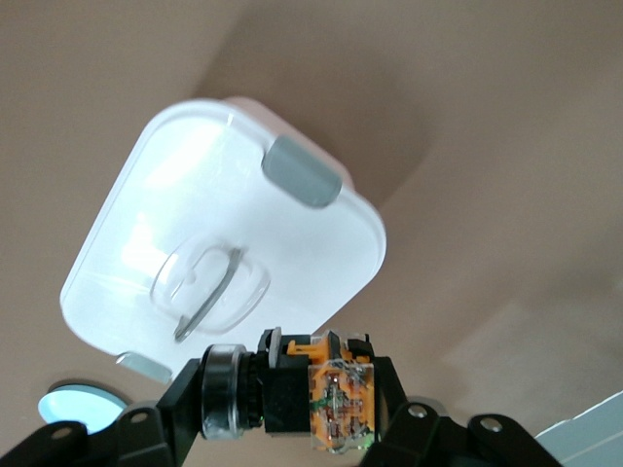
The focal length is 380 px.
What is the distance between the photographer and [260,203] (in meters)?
0.32

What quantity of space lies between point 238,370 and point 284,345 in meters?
0.02

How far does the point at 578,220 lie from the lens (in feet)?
1.61

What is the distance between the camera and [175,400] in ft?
0.40

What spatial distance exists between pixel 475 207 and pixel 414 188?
0.09 m

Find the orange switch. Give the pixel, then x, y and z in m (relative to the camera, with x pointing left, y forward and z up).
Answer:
(330, 400), at (-0.006, 0.133, -0.059)

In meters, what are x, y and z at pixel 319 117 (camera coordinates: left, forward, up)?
(-0.007, 0.430, 0.135)

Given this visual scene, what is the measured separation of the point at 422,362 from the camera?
2.141 feet

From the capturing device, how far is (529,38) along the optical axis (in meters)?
0.38

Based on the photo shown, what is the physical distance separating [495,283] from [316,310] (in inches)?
12.34

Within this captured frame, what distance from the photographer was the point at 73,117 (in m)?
0.44

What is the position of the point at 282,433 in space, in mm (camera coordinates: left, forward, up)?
(11, 134, -71)

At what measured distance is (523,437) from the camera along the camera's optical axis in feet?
0.32

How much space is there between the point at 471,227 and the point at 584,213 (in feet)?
0.47

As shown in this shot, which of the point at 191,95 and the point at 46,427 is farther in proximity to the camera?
the point at 191,95

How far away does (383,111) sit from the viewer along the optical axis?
1.389ft

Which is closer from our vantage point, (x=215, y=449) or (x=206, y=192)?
(x=206, y=192)
